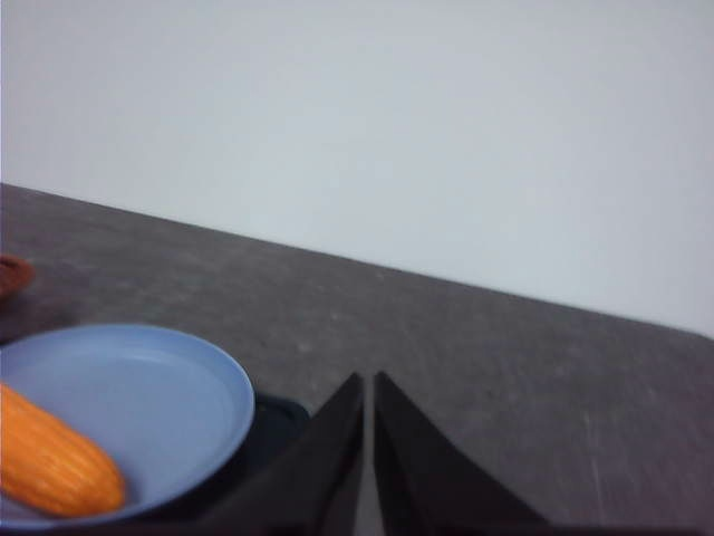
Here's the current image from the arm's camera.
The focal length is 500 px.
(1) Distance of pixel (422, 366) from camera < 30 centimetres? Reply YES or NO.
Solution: NO
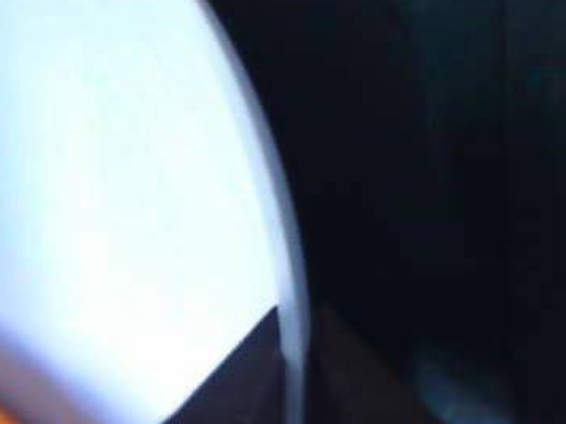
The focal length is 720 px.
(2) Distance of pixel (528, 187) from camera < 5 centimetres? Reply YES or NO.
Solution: NO
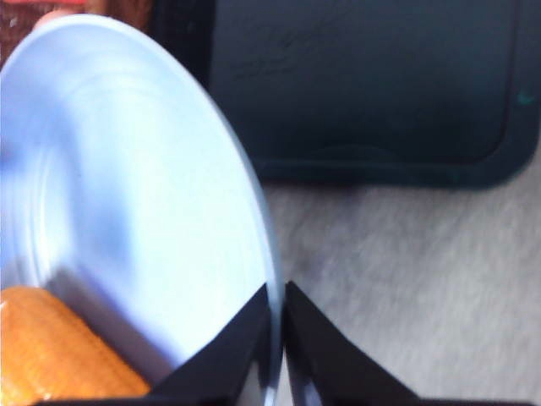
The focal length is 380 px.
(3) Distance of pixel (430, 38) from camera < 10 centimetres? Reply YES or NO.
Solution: NO
